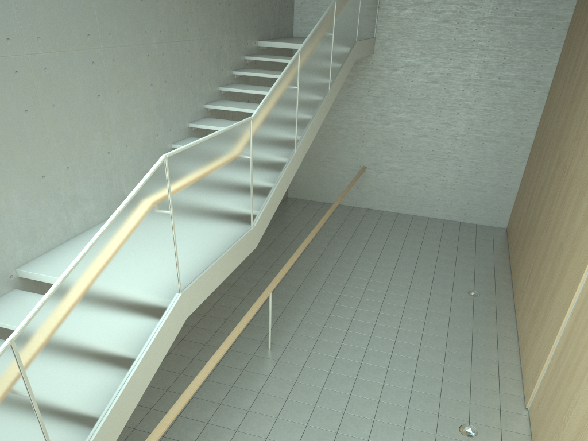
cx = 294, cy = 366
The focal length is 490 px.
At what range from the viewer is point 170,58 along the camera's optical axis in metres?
5.62

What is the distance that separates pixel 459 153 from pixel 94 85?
7.18 metres

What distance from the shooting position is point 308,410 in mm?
5222

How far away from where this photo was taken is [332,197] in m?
10.7

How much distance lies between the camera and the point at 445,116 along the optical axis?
30.1 ft

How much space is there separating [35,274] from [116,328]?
5.13ft

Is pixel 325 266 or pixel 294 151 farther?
pixel 325 266

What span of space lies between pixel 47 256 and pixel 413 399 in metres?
3.94

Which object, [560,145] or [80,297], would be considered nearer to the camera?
[80,297]

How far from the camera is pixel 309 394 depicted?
5.44 m

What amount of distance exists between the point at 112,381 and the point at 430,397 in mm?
3580

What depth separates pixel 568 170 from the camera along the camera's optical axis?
5.86 metres

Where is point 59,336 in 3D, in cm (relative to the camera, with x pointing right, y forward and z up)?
(-125, 260, 16)

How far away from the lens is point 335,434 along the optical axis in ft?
16.2

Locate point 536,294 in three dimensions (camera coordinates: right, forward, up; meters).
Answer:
(3.01, 6.06, 0.89)

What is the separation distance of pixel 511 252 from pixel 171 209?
23.2 ft

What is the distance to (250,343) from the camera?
6.20 m

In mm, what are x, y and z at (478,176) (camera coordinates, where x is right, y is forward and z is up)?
(3612, 9574, 3728)

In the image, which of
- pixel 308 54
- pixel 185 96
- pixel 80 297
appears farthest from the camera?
pixel 185 96

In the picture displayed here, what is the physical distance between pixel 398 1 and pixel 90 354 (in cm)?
885

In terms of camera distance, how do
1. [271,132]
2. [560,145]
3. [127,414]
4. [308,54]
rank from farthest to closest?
[560,145], [308,54], [271,132], [127,414]

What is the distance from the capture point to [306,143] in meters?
6.12
